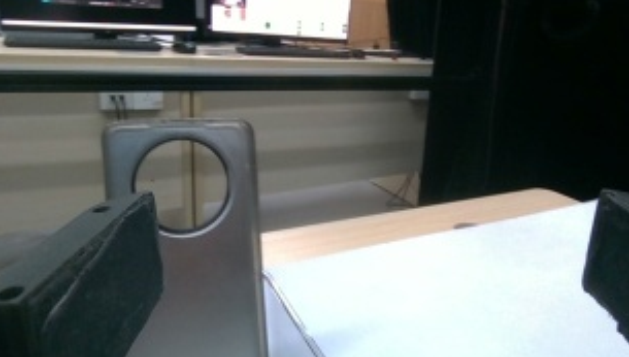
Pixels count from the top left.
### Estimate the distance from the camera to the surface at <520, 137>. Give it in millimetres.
1580

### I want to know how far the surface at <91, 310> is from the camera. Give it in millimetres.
71

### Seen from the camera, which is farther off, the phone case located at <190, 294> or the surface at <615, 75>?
surface at <615, 75>

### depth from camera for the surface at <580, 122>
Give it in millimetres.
1388

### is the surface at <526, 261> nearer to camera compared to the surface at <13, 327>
No

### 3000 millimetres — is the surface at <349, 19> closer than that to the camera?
Yes

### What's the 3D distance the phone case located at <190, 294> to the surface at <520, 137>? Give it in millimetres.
1571

